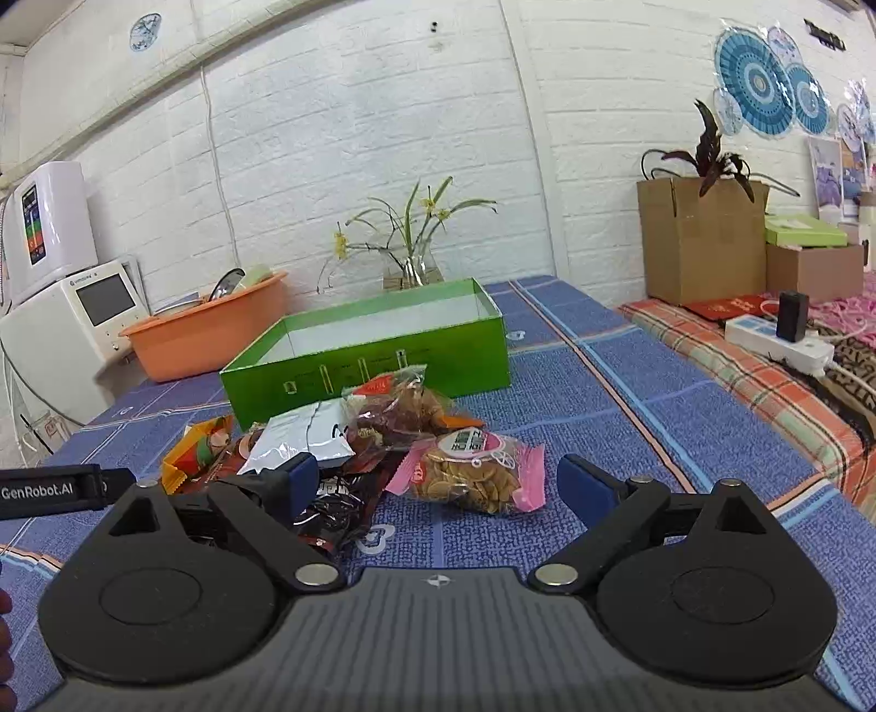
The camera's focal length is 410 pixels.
**How much distance separates the camera from the pink-ended packet? I need it in inches. Leave out the unit.**
8.7

**Would you mind estimating how wide the pink-ended packet is? I need it in inches. Leave out the unit.**
1.9

**Now find how far the power strip seen at column 749, row 332 is from the pink-ended packet seen at column 472, row 468. I need it in inches. Leave out the unit.**
20.6

**Roughly how long would you say the pink-ended packet is? I need it in inches. Leave out the unit.**
3.3

**Estimate depth: the green box seen at column 448, row 327. I need it in inches. Leave out the unit.**
13.9

